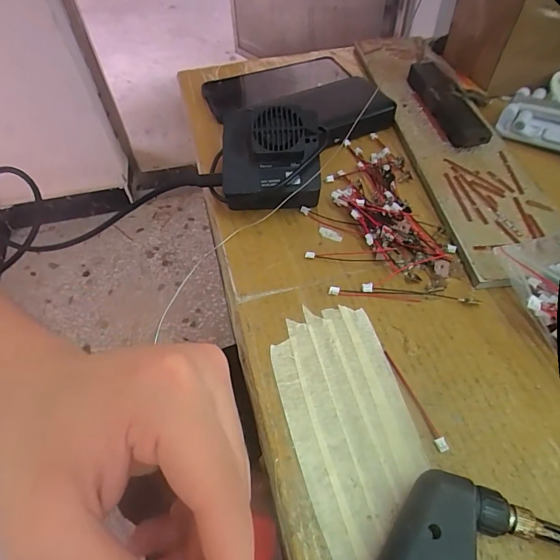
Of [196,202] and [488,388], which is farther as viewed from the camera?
[196,202]

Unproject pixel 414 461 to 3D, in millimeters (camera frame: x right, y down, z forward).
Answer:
(72, 97, 210)

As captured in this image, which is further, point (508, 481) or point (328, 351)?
point (328, 351)

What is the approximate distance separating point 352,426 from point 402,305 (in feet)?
0.306

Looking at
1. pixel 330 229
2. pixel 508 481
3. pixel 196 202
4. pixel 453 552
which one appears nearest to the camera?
pixel 453 552

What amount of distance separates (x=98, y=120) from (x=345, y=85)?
107.7 centimetres

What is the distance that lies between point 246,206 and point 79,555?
0.254 m

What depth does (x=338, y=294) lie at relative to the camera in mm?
277

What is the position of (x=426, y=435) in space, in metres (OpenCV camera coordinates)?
(0.082, 0.087, 0.218)

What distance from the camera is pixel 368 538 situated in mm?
190

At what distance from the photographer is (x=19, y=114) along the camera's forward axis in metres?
1.145

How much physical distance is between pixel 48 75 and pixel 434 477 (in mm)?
1336

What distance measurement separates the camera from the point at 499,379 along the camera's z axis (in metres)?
0.237

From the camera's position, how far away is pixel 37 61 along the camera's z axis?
1.059m

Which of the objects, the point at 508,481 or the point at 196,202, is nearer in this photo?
the point at 508,481

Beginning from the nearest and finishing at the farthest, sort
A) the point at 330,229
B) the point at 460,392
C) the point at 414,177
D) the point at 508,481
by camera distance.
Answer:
1. the point at 508,481
2. the point at 460,392
3. the point at 330,229
4. the point at 414,177

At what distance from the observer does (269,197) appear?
309mm

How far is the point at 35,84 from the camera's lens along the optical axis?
1.100m

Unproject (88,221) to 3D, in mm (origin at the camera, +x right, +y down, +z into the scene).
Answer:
(-712, -216, 1449)

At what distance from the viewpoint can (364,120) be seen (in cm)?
38.8

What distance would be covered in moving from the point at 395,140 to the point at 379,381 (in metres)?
0.260

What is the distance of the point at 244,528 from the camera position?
120 millimetres

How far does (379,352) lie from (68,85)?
49.71 inches
